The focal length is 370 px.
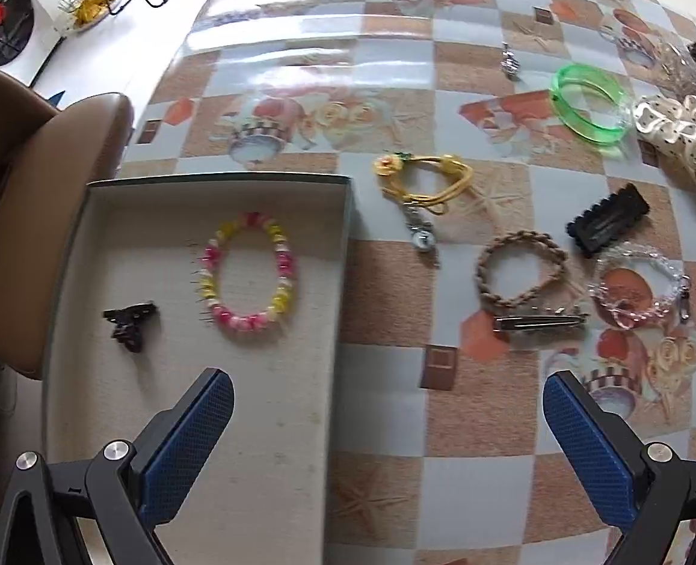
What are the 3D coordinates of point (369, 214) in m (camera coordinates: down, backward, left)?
(-0.043, -0.236, -0.014)

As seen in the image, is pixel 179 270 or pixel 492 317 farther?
pixel 179 270

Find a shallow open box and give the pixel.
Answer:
[274,426]

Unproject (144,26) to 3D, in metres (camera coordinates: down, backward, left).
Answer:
(-1.164, -1.236, 1.000)

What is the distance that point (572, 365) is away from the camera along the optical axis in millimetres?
194

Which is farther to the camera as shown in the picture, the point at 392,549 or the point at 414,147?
the point at 414,147

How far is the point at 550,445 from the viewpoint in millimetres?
184

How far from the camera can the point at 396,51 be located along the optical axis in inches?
10.66

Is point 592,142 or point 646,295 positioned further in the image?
point 592,142

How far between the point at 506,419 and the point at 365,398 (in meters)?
0.084

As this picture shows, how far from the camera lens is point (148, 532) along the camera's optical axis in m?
0.051

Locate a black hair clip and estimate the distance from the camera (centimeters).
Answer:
(608, 219), 20.8 centimeters

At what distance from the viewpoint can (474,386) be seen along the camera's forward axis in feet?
0.659

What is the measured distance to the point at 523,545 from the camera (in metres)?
0.169

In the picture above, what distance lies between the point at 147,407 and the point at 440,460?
7.46 inches

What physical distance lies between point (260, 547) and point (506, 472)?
15.8 cm

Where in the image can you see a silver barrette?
[542, 322]

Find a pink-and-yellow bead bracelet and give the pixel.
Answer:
(250, 273)

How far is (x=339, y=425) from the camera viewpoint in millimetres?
205

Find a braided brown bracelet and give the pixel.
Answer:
[521, 270]

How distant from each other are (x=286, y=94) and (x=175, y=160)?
105 mm

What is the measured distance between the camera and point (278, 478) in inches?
7.72

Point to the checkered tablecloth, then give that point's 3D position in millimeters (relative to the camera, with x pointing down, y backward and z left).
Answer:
[382, 35], at (-220, -278, -26)
